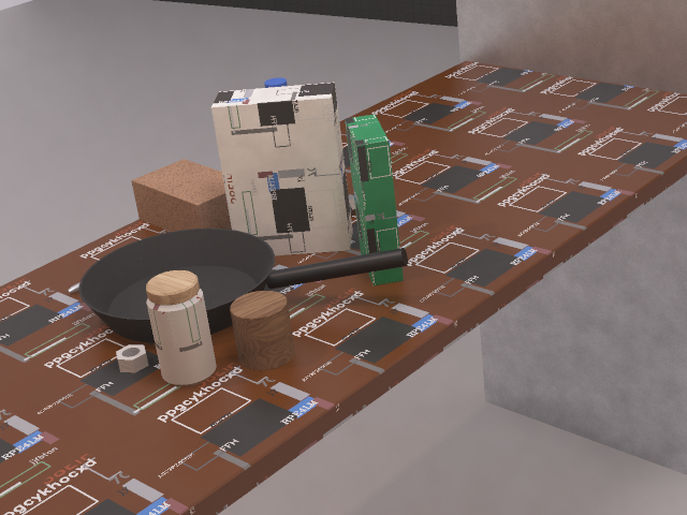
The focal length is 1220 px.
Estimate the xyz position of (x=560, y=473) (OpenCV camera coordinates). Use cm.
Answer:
(41.9, 41.7, 234.6)

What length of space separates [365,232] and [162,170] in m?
0.41

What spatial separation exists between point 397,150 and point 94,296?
0.59 metres

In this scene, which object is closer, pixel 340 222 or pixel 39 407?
pixel 39 407

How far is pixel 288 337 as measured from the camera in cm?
134.9

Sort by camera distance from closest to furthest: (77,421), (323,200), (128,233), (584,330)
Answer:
(77,421), (323,200), (128,233), (584,330)

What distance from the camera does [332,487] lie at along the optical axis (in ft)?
7.85

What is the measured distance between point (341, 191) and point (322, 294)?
14.6cm

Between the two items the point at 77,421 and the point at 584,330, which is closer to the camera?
the point at 77,421

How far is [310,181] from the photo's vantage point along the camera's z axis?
155.2cm

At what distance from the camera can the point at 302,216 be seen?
5.167 feet

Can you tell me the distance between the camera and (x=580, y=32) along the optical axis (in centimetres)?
206.2

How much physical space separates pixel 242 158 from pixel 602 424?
3.788 ft

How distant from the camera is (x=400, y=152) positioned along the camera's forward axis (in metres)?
1.88

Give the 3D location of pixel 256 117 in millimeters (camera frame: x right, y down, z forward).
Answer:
(-109, -174, 1519)

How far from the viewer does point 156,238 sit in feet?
5.23

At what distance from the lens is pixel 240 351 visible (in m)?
1.35
